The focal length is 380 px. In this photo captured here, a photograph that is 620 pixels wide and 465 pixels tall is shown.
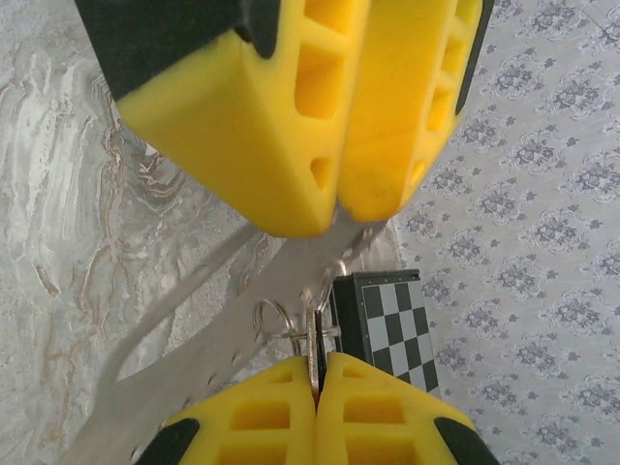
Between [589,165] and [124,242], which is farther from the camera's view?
[589,165]

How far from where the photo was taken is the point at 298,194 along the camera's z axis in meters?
0.063

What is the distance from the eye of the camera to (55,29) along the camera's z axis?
307 millimetres

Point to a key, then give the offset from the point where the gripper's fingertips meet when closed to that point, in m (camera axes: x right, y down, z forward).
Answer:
(316, 354), offset (0.000, -0.008, -0.009)

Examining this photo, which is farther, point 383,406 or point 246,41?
point 383,406

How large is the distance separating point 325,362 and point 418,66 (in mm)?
69

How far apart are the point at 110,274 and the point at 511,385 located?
58.2cm

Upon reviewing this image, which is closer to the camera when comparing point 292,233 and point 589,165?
point 292,233

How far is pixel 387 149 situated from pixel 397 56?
0.021 metres

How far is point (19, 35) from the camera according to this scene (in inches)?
11.30

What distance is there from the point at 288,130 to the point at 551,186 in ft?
1.940

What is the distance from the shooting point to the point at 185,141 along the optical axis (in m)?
0.060

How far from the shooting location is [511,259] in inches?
22.46

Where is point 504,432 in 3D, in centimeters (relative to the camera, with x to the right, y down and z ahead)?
(30.3, 31.4, 58.9)

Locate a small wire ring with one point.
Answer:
[276,325]

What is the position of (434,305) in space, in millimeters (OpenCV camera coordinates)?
(213, 126, 652)

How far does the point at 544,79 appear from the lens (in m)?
0.531

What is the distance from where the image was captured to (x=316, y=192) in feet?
0.214

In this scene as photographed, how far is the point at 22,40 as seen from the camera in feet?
0.943
